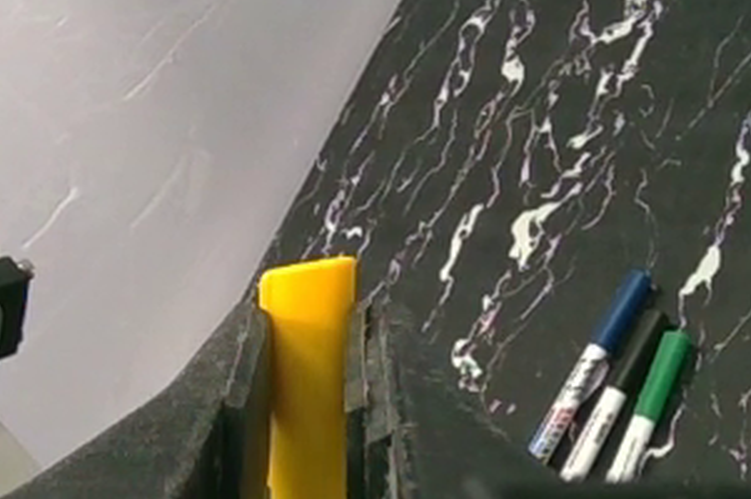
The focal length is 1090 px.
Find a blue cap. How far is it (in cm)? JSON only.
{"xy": [632, 295], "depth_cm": 51.7}
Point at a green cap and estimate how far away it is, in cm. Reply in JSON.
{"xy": [654, 400], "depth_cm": 47.6}
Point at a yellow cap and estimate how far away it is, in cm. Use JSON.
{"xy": [308, 290], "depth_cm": 14.1}
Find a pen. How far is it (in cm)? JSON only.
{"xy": [580, 382], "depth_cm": 51.2}
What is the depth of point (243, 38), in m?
0.825
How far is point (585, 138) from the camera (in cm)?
61.6
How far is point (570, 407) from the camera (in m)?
0.510
